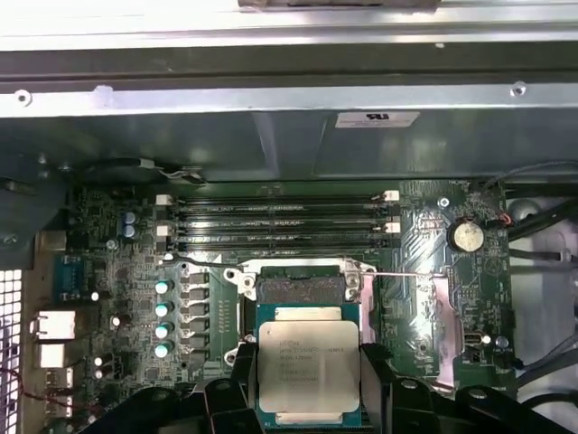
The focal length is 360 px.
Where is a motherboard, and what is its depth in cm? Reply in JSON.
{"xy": [173, 275], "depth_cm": 24.4}
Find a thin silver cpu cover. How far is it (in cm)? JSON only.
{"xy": [308, 363], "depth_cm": 15.2}
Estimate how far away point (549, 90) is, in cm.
9.8
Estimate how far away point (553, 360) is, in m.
0.196
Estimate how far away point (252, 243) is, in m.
0.244
